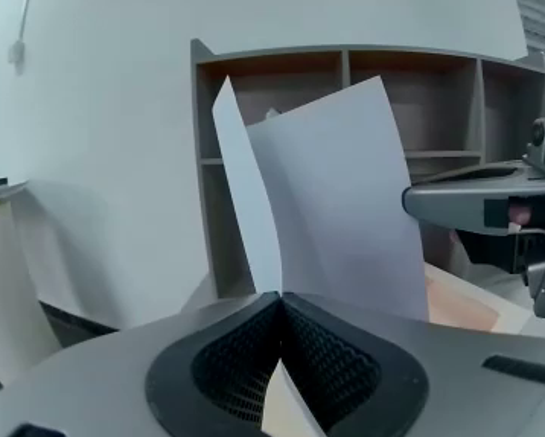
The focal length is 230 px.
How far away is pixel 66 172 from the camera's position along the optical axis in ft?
2.22

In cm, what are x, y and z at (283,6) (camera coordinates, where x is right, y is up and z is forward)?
(2.7, 53.9, 43.8)

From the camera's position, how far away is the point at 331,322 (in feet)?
0.28

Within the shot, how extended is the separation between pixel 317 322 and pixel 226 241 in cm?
53.2

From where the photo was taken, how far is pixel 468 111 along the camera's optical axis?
0.39 meters

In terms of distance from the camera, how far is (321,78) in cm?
48.5

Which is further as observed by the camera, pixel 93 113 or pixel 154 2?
pixel 93 113

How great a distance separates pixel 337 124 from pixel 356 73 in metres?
0.45

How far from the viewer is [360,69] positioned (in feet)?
1.50

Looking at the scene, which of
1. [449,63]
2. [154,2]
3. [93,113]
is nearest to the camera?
[449,63]

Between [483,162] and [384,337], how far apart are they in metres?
0.54

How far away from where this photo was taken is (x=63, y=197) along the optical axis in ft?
2.34

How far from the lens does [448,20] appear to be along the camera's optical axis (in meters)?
0.39

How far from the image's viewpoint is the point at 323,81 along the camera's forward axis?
48.7 cm

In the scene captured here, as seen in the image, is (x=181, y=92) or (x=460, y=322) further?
(x=181, y=92)

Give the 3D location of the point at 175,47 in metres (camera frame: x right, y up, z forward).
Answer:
(-0.276, 0.464, 0.503)

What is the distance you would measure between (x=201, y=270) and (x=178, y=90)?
21.19 inches
